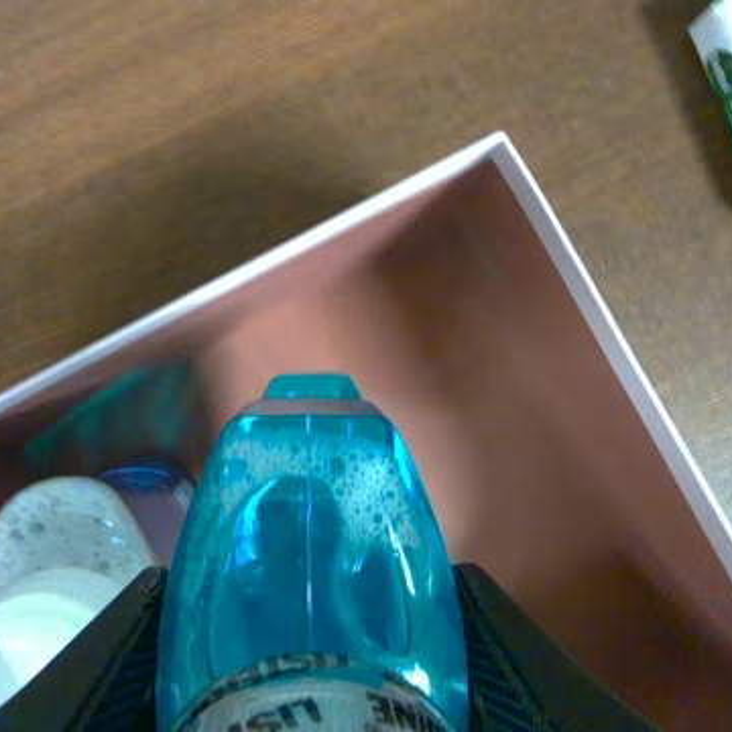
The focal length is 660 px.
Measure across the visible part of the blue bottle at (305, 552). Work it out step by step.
Real span ≈ 3.2 cm
Edge pixels: (177, 552), (444, 552)
Span in the image = 444 - 177 = 267 px
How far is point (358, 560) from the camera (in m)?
0.074
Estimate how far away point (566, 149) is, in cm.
27.2
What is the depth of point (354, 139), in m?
0.273
